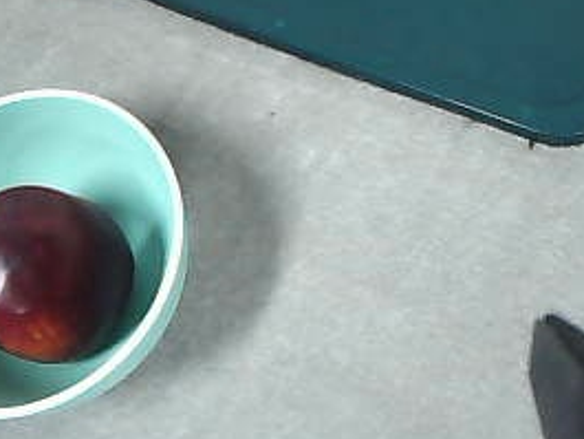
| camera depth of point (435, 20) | 0.404 m. |
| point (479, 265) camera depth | 0.370 m. |
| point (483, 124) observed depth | 0.388 m. |
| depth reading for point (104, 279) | 0.352 m. |
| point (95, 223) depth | 0.358 m. |
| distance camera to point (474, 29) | 0.399 m. |
